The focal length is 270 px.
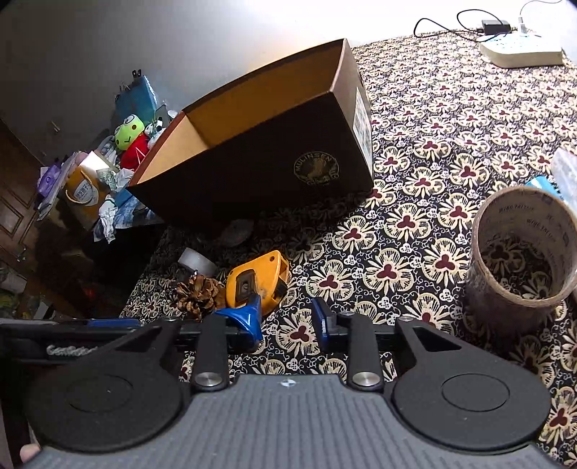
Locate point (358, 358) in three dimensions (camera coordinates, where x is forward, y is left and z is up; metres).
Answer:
(0.066, -0.019, -0.034)

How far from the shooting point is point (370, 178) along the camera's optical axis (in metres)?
0.25

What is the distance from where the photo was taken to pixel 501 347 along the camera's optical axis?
5.08 inches

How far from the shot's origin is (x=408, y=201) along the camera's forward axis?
9.29 inches

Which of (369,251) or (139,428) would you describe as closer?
(139,428)

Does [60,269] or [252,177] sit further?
[60,269]

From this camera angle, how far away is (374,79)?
0.38 metres

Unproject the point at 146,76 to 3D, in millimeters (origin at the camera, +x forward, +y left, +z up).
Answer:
(748, 521, 574)

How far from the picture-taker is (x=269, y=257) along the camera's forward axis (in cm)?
24.9

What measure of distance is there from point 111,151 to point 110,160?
45mm

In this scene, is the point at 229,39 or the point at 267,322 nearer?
the point at 267,322

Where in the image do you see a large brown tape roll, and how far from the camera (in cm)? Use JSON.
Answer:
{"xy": [519, 253], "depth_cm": 14.6}

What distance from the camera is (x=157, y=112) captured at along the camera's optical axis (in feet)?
2.43

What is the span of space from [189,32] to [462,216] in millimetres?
844

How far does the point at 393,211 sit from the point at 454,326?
4.71 inches

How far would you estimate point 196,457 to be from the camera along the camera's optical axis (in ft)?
0.11

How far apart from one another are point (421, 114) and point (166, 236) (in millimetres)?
438

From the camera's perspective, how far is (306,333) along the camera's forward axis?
217 millimetres
